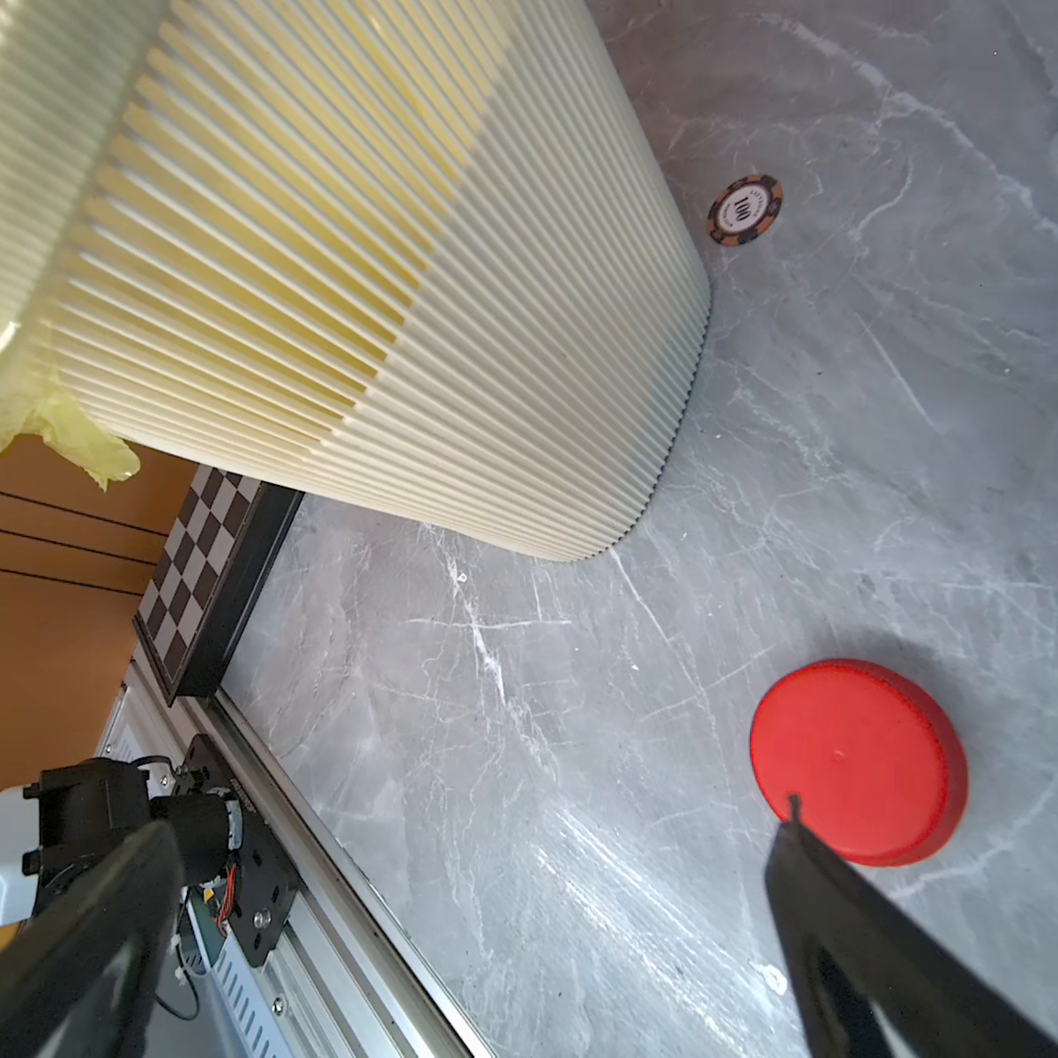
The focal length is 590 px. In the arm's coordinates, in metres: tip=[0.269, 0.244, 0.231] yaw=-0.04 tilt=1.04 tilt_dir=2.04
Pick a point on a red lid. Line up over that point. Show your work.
Red lid: pixel (852, 736)
Where the gripper would land: (805, 807)
Error right in the image ≈ 0.027 m
Error up in the image ≈ 0.024 m
Image right, in the arm's axes = (cos(yaw), sin(yaw)) = (cos(-0.04), sin(-0.04)) = (0.999, -0.040)
Image up, in the arm's axes = (-sin(yaw), cos(yaw)) = (0.040, 0.999)
Move = error right * image right + error up * image up = 0.027 * (0.999, -0.040) + 0.024 * (0.040, 0.999) = (0.028, 0.023) m
New position = tip + move = (0.269, 0.244) + (0.028, 0.023) = (0.297, 0.267) m
Length of the move = sqrt(0.028^2 + 0.023^2) = 0.036 m
Lined up already (within 0.02 m)? 0.036 >= 0.02, so no
